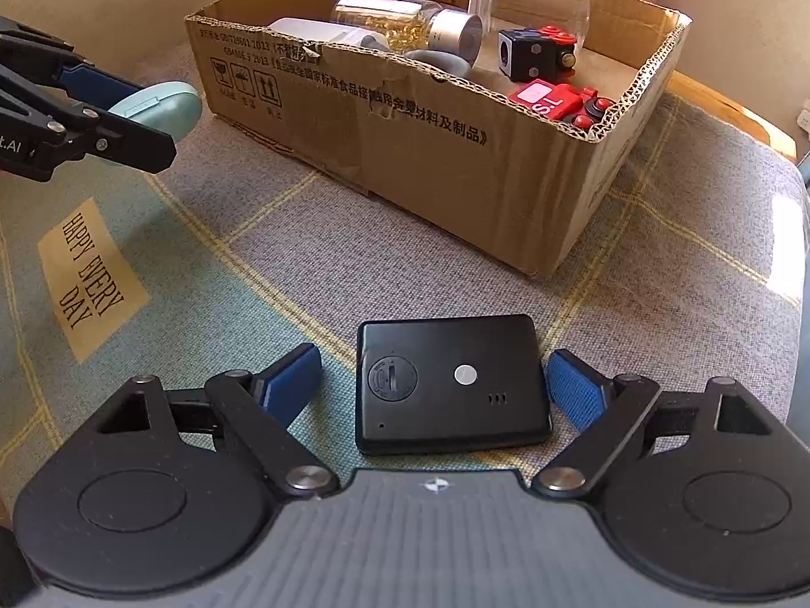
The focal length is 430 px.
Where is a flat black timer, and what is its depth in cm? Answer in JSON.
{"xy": [454, 383], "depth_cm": 13.6}
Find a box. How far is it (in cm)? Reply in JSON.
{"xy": [451, 146], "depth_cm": 15.4}
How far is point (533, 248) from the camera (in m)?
0.163
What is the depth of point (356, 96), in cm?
16.5
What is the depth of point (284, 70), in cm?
18.1
